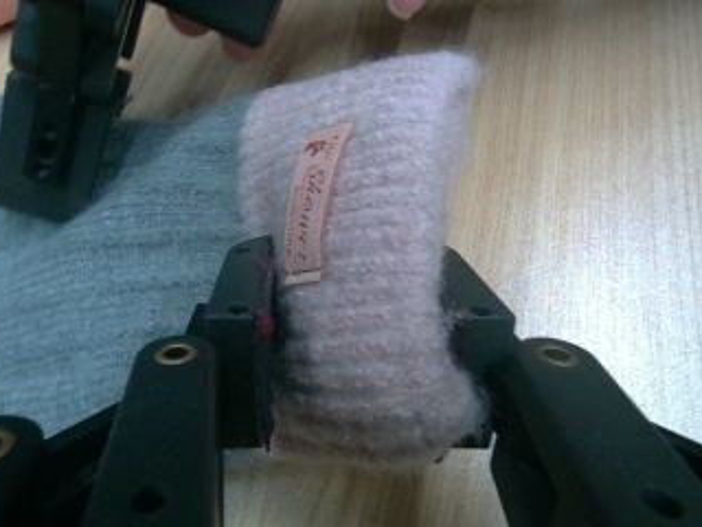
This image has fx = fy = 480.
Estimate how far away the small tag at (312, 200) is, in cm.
9.7
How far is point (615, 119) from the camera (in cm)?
13.4
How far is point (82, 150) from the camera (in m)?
0.122
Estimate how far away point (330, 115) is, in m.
0.098
